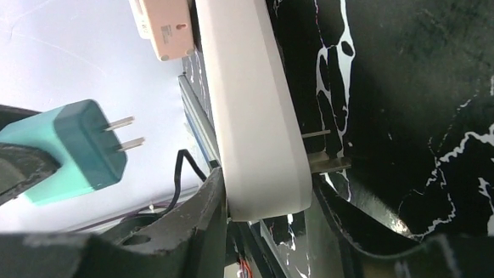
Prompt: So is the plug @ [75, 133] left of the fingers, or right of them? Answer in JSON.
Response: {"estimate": "left"}

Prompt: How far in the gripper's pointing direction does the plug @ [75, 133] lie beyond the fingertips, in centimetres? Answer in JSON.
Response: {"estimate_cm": 1.5}

